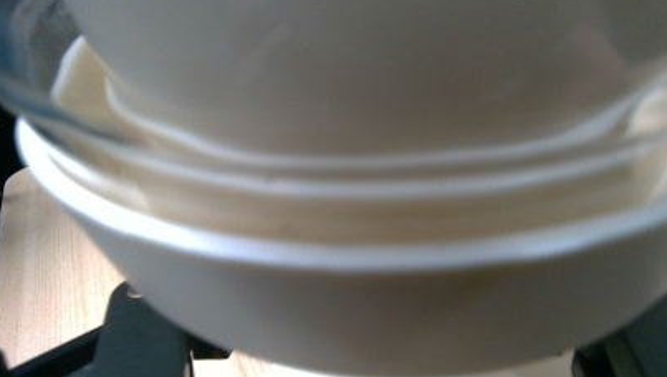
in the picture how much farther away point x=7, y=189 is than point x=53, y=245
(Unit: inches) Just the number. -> 2.5
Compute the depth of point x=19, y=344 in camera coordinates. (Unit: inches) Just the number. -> 8.6
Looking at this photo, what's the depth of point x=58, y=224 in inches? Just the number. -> 11.9
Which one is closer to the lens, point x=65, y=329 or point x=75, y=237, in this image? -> point x=65, y=329
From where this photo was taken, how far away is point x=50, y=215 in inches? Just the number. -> 12.2
